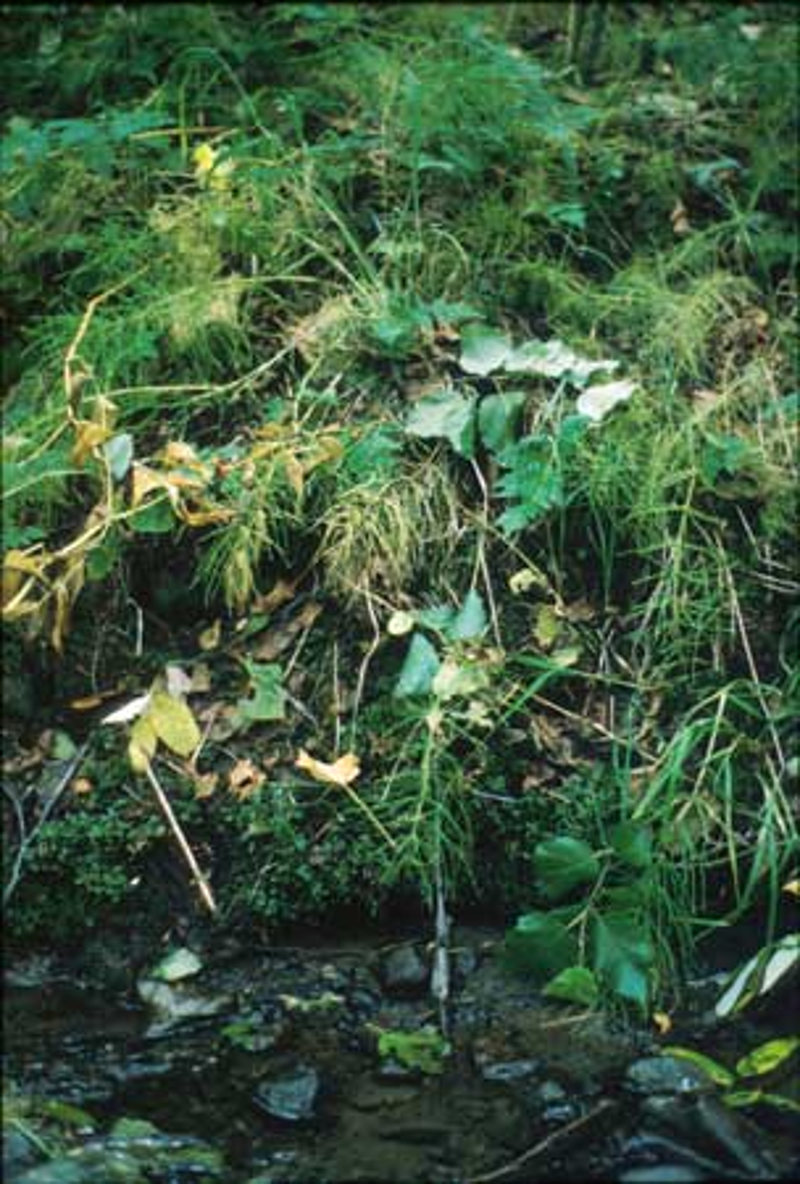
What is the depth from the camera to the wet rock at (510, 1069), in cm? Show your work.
Opposite edges: (482, 1074), (538, 1068)
Actual size across the view ≈ 7.9 cm
Size in the image = √((538 − 482)² + (1074 − 1068)²) = 56 px
Focal length ≈ 1380 px
Distance = focal length × actual size ÷ size in the image = 1380 × 7.9 ÷ 56 = 194.7 cm
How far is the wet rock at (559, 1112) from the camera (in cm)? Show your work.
Opposite edges: (541, 1118), (576, 1111)
Actual size across the view ≈ 4.8 cm
Size in the image = √((576 − 541)² + (1118 − 1111)²) = 36 px
Distance = focal length × actual size ÷ size in the image = 1380 × 4.8 ÷ 36 = 184.0 cm
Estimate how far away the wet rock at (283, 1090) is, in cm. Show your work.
Opposite edges: (254, 1095), (318, 1095)
Actual size across the view ≈ 8.7 cm
Size in the image = 318 − 254 = 64 px
Distance = focal length × actual size ÷ size in the image = 1380 × 8.7 ÷ 64 = 187.6 cm
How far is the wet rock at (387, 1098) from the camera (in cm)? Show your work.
Opposite edges: (351, 1098), (417, 1098)
Actual size across the view ≈ 9.1 cm
Size in the image = 417 − 351 = 66 px
Distance = focal length × actual size ÷ size in the image = 1380 × 9.1 ÷ 66 = 190.3 cm
